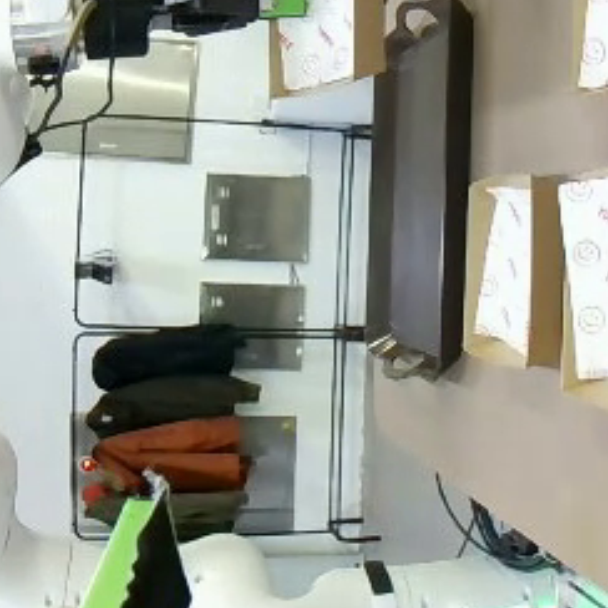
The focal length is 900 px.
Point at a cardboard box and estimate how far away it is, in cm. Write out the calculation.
Pixel: (494, 347)
Endpoints: (514, 175), (514, 367)
Size in the image = 367 − 175 = 192 px
Physical size ≈ 15.3 cm
Depth = focal length × physical size / size in the image = 900 × 15.3 / 192 = 71.7 cm
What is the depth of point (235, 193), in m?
4.214
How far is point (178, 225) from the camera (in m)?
4.130
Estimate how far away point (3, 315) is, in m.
3.884
